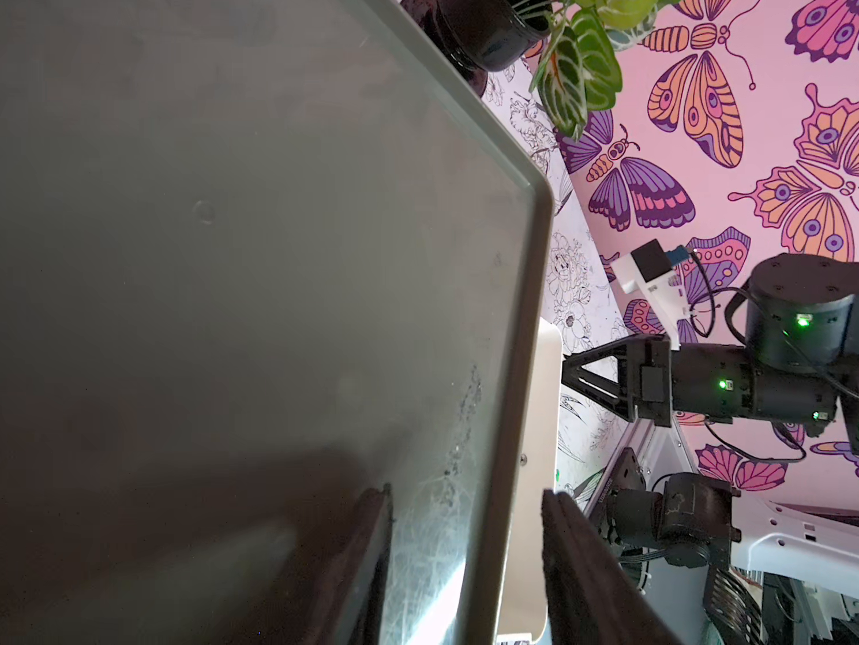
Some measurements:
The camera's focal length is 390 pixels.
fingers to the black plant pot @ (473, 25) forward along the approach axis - 30.0 cm.
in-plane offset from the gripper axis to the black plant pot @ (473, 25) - 0.3 cm to the right; 12.5 cm up.
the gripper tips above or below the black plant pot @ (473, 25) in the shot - Below.
